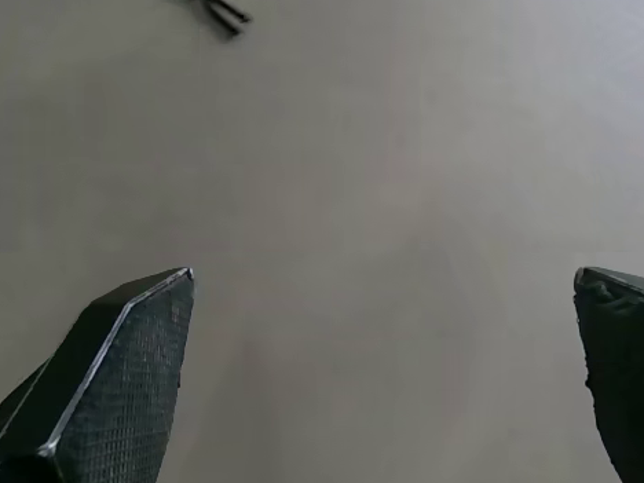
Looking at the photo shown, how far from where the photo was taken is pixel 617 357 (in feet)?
0.270

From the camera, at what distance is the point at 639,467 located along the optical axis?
0.248 feet

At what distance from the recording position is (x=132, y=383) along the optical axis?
0.239ft

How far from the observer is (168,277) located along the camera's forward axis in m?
0.092

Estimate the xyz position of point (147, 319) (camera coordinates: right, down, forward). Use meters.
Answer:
(-0.025, 0.011, 0.080)

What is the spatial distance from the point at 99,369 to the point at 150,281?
0.094 feet

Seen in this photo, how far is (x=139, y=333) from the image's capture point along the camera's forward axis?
76 mm

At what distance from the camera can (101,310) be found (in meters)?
0.074

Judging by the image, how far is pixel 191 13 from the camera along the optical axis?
0.649ft

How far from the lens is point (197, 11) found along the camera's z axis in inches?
7.84

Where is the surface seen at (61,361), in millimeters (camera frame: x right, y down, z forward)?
(-32, 14, 66)

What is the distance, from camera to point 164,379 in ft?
0.285

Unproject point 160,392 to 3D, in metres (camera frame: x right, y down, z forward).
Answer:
(-0.025, 0.024, 0.085)

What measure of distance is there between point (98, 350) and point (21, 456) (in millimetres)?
14
